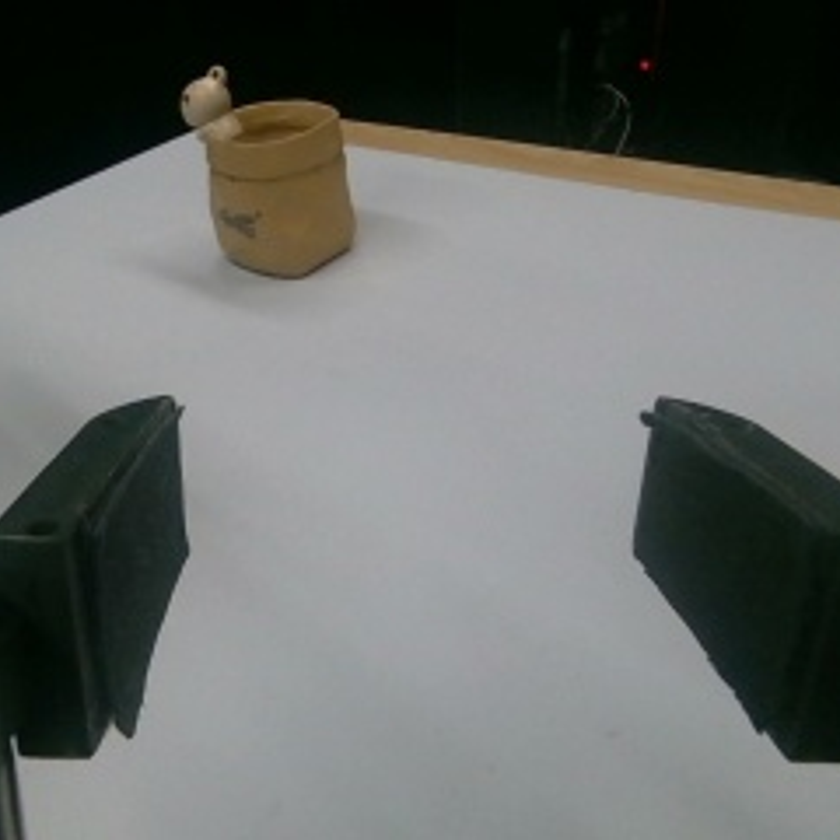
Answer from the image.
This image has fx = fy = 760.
- How much is the width of the tan cup at <281, 201>? Use m. Round it. Leave out the unit.
= 0.08
- The tan cup at <281, 201> — depth? Use m. Round it. Leave out the unit.
= 0.40
